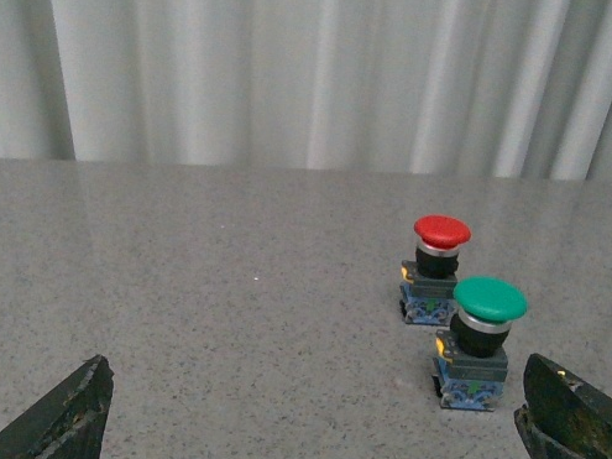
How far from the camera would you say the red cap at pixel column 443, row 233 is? Roughly 338 millimetres
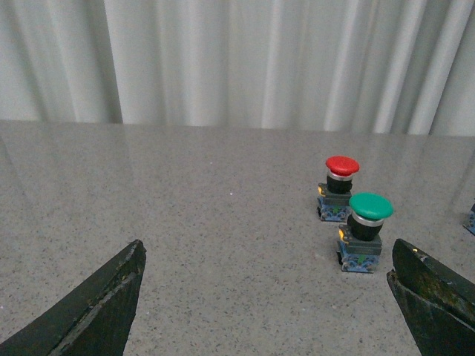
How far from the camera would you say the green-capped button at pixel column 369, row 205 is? Roughly 265 millimetres
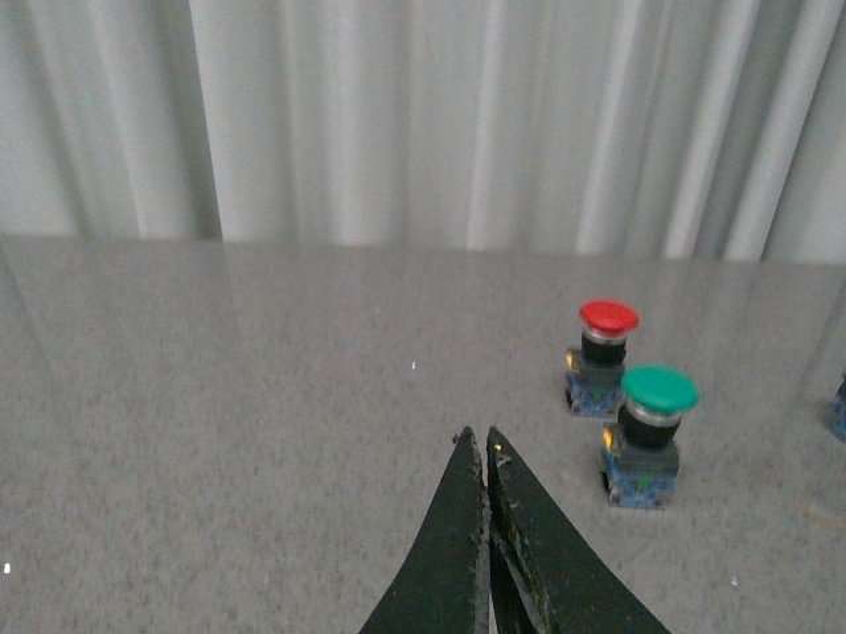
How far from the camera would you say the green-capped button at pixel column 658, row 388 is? Roughly 270 millimetres
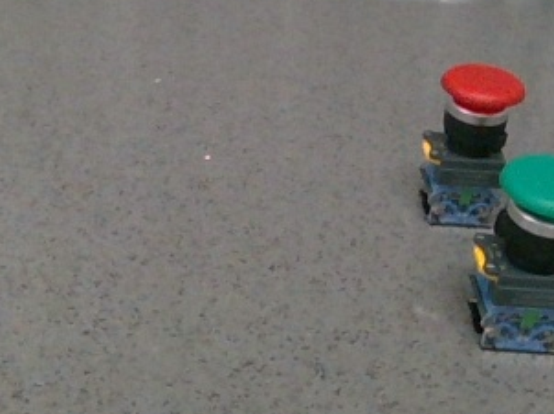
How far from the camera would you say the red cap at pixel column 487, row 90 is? Roughly 338 millimetres
